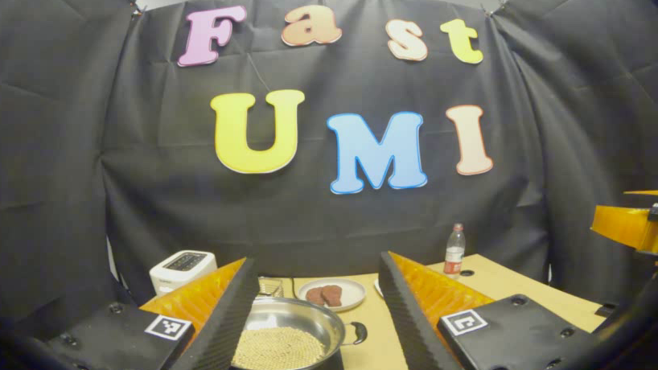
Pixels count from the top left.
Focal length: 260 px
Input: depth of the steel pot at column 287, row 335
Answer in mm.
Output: 488 millimetres
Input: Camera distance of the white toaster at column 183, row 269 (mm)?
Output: 588 millimetres
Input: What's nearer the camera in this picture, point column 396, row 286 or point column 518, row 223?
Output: Point column 396, row 286
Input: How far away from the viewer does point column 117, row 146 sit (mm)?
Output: 804 millimetres
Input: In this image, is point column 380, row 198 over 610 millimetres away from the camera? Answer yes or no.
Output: Yes
